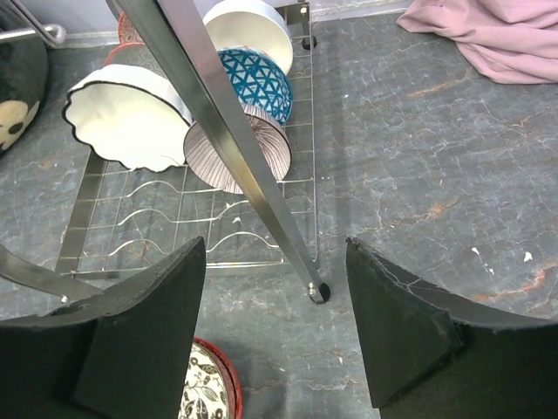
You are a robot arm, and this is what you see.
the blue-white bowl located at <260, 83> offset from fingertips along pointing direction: 26.8 centimetres
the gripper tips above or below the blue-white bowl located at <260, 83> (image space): below
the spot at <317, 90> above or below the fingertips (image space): above
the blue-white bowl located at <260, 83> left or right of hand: left
